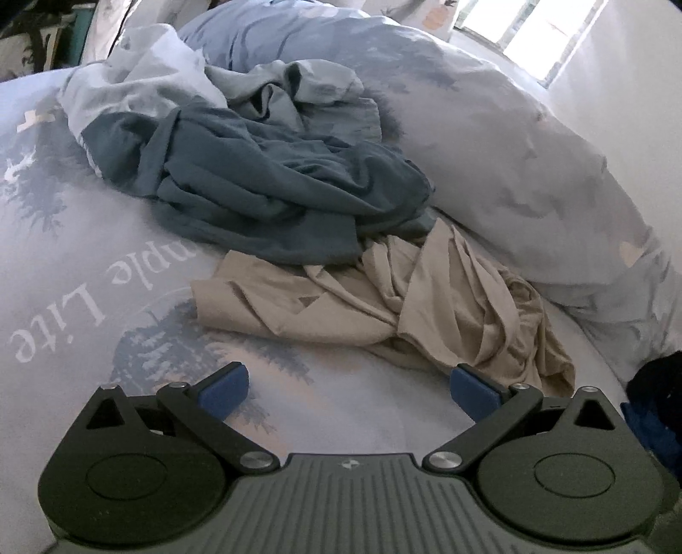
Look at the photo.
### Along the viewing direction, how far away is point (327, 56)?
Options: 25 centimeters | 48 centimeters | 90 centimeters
48 centimeters

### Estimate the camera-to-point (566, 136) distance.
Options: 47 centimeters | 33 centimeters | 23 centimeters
47 centimeters

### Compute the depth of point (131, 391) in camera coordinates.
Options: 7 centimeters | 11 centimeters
11 centimeters

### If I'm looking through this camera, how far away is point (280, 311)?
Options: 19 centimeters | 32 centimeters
19 centimeters

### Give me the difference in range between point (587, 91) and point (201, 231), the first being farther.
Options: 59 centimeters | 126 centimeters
59 centimeters

